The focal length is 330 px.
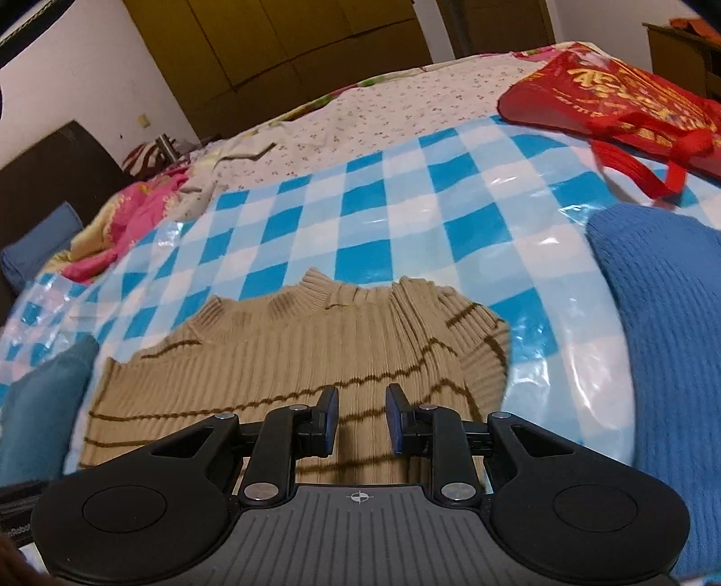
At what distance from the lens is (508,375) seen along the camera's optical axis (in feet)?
0.601

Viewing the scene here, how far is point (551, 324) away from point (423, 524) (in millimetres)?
182

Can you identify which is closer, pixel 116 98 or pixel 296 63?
pixel 116 98

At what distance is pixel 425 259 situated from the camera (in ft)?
0.952

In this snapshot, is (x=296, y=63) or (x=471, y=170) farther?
(x=296, y=63)

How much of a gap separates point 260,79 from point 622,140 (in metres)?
2.202

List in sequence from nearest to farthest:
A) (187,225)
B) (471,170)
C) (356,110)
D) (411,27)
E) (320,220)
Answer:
(471,170)
(320,220)
(187,225)
(356,110)
(411,27)

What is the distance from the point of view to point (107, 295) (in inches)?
19.29

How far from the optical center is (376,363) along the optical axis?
0.216 metres

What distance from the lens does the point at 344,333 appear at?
0.244m

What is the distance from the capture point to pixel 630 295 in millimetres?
157

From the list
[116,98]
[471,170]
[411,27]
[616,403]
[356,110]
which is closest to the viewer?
[616,403]

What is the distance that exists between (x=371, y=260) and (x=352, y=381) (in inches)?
5.42

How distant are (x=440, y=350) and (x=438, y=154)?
0.956ft

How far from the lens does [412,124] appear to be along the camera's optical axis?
1.727 ft

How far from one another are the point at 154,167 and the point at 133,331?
4.435 feet

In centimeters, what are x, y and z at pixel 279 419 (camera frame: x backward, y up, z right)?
(-8.8, -3.1, -2.3)

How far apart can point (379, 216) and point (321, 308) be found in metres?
0.137

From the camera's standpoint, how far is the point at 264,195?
0.484 meters

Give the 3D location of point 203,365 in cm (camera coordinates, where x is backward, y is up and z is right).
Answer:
(-26.9, -5.0, -13.8)

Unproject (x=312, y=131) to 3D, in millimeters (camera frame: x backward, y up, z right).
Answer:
(-601, 355, -95)

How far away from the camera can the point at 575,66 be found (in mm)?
350
